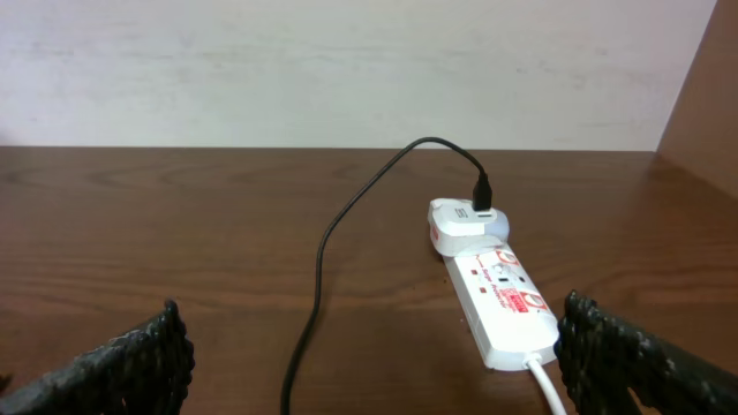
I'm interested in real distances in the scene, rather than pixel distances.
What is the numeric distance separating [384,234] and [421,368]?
17.0 cm

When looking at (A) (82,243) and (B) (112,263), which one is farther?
(A) (82,243)

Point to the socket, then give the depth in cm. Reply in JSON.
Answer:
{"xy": [496, 293], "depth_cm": 31.1}

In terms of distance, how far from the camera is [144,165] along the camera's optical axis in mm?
548

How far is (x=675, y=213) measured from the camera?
48.2cm

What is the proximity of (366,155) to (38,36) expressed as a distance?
486mm

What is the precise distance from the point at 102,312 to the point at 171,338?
0.292 metres

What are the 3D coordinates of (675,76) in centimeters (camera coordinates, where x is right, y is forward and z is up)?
(50.0, 59.8, 20.8)

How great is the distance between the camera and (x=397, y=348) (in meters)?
0.291

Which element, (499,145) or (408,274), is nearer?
(408,274)

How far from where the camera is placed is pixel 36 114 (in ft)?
1.851

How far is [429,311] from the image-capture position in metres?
0.325

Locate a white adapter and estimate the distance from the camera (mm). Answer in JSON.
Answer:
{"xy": [462, 221], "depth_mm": 344}

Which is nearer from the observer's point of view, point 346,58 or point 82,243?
point 82,243

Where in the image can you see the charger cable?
(324, 240)

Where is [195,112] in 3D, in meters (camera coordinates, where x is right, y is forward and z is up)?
(-0.264, 0.579, 0.145)

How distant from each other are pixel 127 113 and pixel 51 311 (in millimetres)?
365

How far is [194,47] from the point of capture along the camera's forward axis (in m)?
0.532

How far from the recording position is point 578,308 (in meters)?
0.091

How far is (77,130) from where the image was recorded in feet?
1.904
